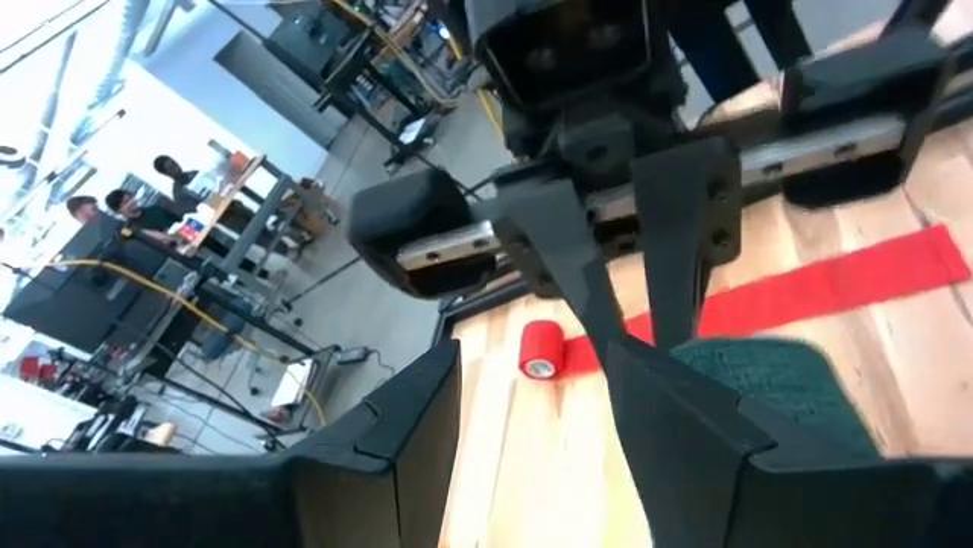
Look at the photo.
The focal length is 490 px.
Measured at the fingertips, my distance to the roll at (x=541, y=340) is 42.1cm.
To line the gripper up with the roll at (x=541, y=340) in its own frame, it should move 4.3cm to the right and 18.5cm down.
